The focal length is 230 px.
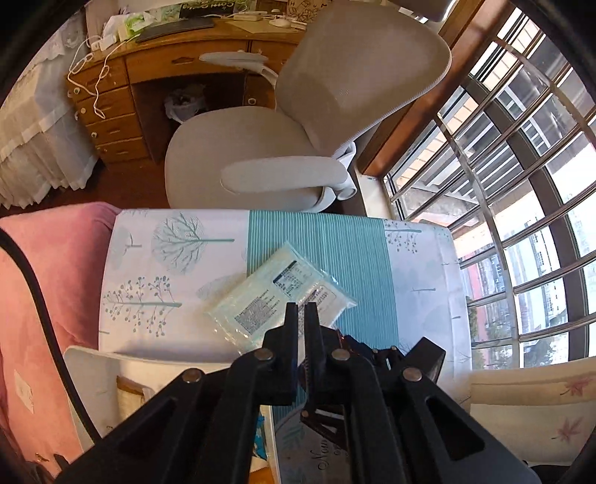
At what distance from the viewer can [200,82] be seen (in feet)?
3.141

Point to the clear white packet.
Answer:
(278, 298)

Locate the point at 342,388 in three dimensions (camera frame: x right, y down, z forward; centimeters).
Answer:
(1.6, 4.6, 6.7)

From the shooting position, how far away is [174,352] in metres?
0.247

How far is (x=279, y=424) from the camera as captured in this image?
235 mm

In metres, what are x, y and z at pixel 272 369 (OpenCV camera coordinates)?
(-0.009, 0.043, 0.076)

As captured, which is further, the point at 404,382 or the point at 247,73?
the point at 247,73

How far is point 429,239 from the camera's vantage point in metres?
0.409

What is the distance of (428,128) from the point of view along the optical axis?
23.46 inches

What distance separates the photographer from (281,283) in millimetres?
295

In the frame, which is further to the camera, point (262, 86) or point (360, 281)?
point (262, 86)

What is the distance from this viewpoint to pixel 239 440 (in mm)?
42

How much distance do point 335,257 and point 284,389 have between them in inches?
11.34

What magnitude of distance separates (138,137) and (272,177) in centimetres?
97.6

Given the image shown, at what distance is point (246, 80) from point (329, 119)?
46.7 centimetres

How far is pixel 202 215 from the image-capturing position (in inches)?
12.66

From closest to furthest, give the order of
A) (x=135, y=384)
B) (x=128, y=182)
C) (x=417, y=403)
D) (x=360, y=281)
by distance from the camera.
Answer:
(x=417, y=403), (x=135, y=384), (x=360, y=281), (x=128, y=182)

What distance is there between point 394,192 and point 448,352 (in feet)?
2.261
